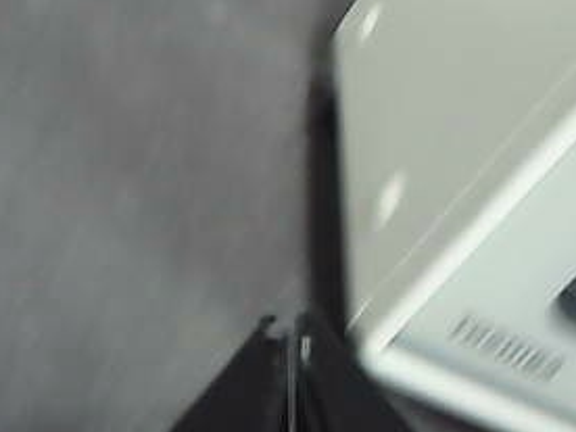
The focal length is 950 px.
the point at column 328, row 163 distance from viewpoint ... 43.2 centimetres.
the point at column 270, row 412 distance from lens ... 9.5 centimetres.
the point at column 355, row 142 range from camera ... 37.2 centimetres.
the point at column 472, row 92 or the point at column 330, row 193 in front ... The point at column 472, row 92.
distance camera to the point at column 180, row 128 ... 38.8 centimetres.
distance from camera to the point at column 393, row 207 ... 31.8 centimetres.
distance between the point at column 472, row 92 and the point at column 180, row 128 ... 13.6 centimetres.
